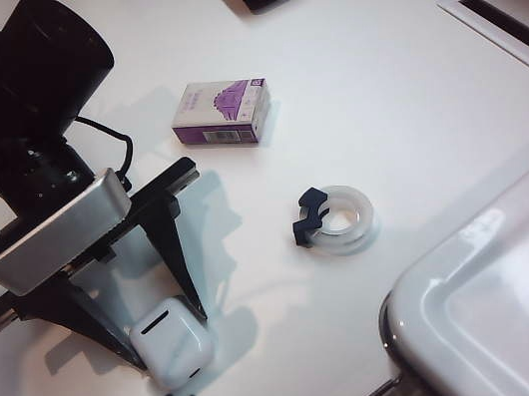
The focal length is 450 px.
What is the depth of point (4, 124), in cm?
23.8
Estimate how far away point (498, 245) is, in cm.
12.0
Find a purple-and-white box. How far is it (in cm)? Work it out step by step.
Position in the image: (220, 112)
Opposite edges: (176, 112), (267, 110)
Apparent size = √((267 − 176)² + (112 − 110)²) = 91 px
Physical size ≈ 7.9 cm
Distance from the camera = focal length × physical size / apparent size = 450 × 7.9 / 91 = 39.1 cm
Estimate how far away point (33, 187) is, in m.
0.24
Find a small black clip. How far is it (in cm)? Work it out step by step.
Position in the image: (312, 198)
Opposite edges: (296, 241), (321, 191)
Apparent size = √((321 − 296)² + (241 − 191)²) = 56 px
Physical size ≈ 4.0 cm
Distance from the camera = focal length × physical size / apparent size = 450 × 4.0 / 56 = 32.1 cm
